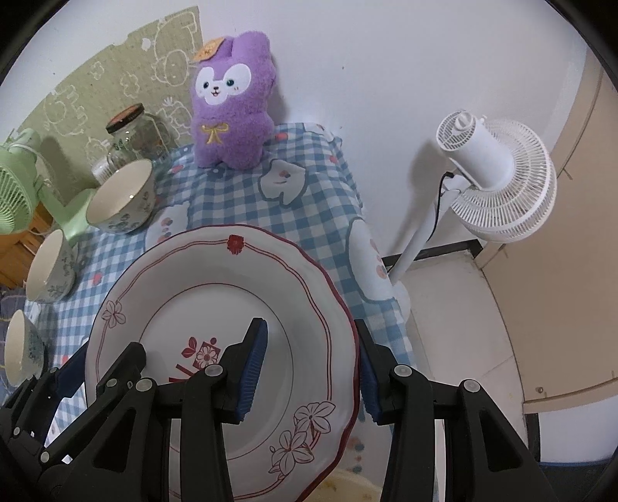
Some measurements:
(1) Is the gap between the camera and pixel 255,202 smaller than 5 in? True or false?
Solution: False.
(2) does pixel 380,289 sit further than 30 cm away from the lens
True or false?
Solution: False.
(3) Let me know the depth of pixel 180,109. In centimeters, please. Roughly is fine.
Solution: 32 cm.
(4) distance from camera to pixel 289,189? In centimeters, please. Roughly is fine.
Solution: 30 cm.
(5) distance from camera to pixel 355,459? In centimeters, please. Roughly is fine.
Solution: 15 cm.
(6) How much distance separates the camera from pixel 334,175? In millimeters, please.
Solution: 312 mm.
